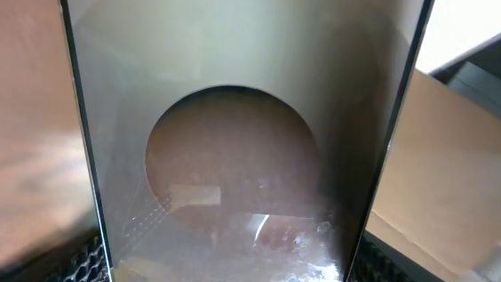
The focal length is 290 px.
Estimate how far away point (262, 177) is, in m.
0.09
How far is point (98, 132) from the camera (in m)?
0.08
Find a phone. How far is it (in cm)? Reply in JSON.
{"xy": [242, 76], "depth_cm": 7.4}
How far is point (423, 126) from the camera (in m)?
0.82
